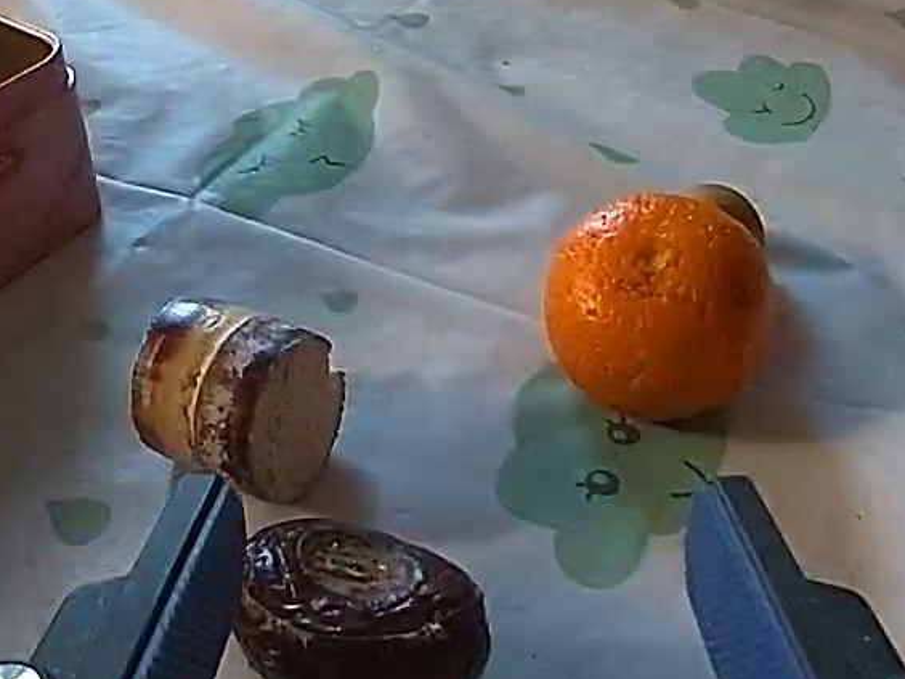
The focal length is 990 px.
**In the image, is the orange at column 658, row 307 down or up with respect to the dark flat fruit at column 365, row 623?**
up

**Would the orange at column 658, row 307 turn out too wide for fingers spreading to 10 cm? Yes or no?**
no

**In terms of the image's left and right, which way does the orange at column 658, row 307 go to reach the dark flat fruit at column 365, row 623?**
left

